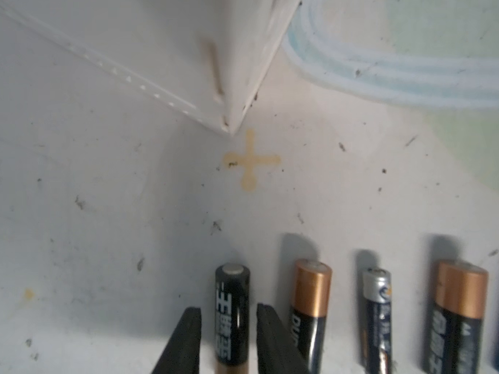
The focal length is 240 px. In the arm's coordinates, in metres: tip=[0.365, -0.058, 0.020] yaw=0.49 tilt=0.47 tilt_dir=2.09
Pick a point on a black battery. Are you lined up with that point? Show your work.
Black battery: pixel (231, 296)
Where the gripper would land: (230, 304)
Error right in the image: about 0.000 m
Error up in the image: about 0.004 m
Image right, in the arm's axes = (cos(yaw), sin(yaw)) = (cos(0.49), sin(0.49)) = (0.882, 0.471)
Image up, in the arm's axes = (-sin(yaw), cos(yaw)) = (-0.471, 0.882)
Move = error right * image right + error up * image up = 0.000 * (0.882, 0.471) + 0.004 * (-0.471, 0.882) = (-0.002, 0.004) m
Goal = tip + move = (0.365, -0.058) + (-0.002, 0.004) = (0.363, -0.054) m
Distance to move = sqrt((-0.002)^2 + 0.004^2) = 0.004 m
Lined up (within 0.02 m)? 0.004 < 0.02, so yes
